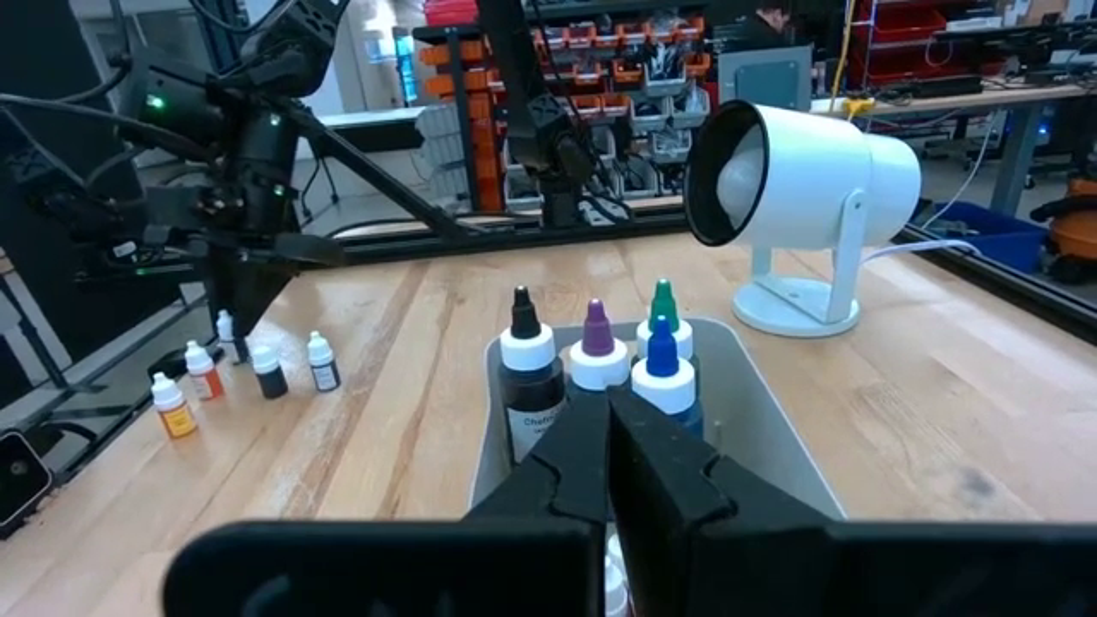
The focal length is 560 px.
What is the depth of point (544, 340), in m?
0.28
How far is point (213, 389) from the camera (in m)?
0.45
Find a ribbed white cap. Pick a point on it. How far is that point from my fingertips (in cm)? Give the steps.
Where the fingertips would meet: pixel (605, 405), depth ≈ 10.9 cm
Ribbed white cap: pixel (527, 352), depth ≈ 27.7 cm
Forward = object depth - fingertip depth = 27.7 - 10.9 = 16.8 cm
Right of the fingertips ≈ -2.3 cm
Down from the fingertips ≈ 0.2 cm
Straight-line distance = √(forward² + right² + down²) = √(16.8² + (-2.3)² + 0.2²) = 17.0 cm
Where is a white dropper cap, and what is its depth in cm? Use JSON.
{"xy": [321, 353], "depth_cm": 43.2}
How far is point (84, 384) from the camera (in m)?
2.19
